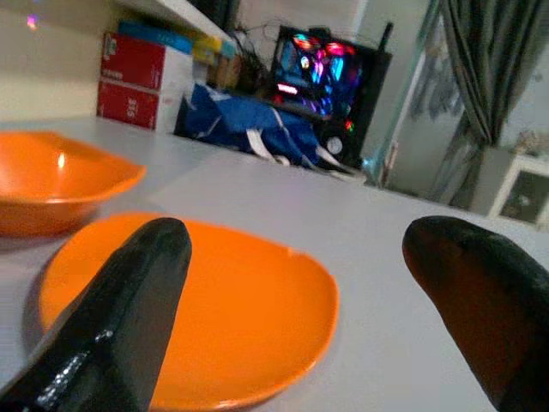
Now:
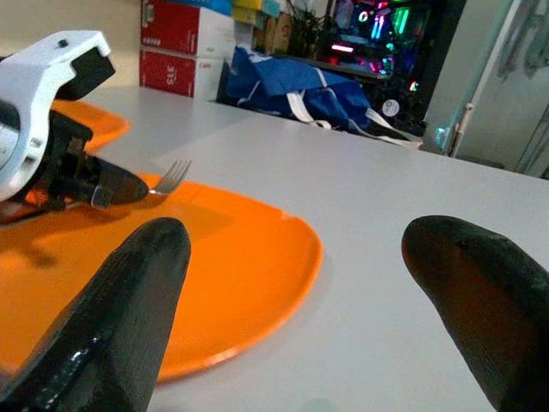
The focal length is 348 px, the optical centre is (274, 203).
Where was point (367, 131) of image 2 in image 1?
[318, 167]
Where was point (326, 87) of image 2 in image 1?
[282, 126]
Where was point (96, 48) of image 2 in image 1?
moved
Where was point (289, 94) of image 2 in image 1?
[248, 131]
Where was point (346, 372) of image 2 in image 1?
[381, 376]
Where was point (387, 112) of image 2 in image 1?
[332, 149]
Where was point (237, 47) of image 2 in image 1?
[197, 85]
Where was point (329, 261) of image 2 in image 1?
[337, 289]
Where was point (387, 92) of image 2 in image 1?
[329, 131]
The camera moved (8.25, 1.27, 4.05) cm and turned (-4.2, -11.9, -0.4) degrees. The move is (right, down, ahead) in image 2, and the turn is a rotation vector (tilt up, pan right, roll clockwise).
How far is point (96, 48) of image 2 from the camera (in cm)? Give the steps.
In image 1: it moved, so can't triangulate
Estimated depth ~ 19.2 cm
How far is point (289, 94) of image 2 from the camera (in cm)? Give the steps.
In image 1: (248, 131)
Lens distortion: small
Corrected for the turn = (248, 131) rotated by (4.2, 11.9, 0.4) degrees = (321, 103)
Disparity in x = 321 - 289 = 32 px
Pixels from centre = 321 - 274 = 47 px
Depth = (focal length * move right - pixels from centre * move ahead) / disparity = (348 * 8.25 - 47 * 4.05) / 32 = (2871 - 190.35) / 32 = 2680.65 / 32 = 83.8 cm
